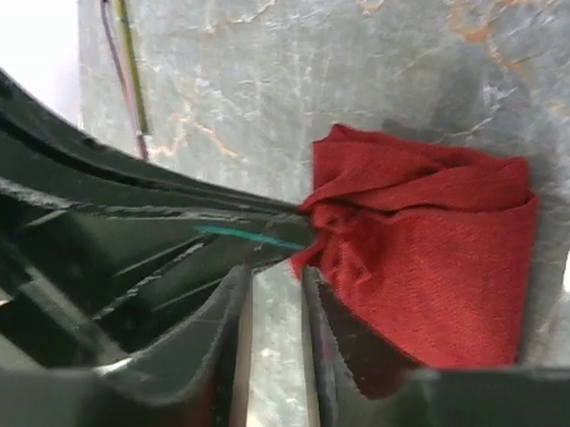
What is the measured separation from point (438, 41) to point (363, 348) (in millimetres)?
122

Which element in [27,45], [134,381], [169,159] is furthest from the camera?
[27,45]

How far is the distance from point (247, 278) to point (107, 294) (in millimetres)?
68

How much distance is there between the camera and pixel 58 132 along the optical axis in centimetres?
16.8

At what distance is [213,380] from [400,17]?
153 millimetres

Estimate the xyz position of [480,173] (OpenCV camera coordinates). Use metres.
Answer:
(0.056, -0.011, 0.148)

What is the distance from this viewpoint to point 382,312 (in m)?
0.187

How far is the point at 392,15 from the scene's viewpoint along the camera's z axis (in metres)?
0.186

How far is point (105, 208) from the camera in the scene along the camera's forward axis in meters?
0.157

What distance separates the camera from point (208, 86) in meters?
0.316

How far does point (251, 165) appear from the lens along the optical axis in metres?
0.289

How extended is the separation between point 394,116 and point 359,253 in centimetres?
5.5

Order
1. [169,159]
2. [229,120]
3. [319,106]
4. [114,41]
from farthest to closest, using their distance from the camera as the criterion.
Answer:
1. [114,41]
2. [169,159]
3. [229,120]
4. [319,106]

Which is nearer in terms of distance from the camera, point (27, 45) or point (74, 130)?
point (74, 130)

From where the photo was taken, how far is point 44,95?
2.141ft

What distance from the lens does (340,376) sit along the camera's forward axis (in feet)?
0.243

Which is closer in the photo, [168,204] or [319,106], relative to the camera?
[168,204]

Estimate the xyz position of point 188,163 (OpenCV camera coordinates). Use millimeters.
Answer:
(-67, -35, 361)

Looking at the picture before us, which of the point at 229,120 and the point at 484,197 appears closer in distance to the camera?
the point at 484,197

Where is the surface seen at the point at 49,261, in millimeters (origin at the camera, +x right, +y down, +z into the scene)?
(-74, 15, 161)

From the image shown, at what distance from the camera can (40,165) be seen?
152 millimetres

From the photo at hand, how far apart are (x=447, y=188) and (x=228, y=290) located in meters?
0.071

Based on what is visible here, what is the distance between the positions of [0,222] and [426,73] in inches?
5.65
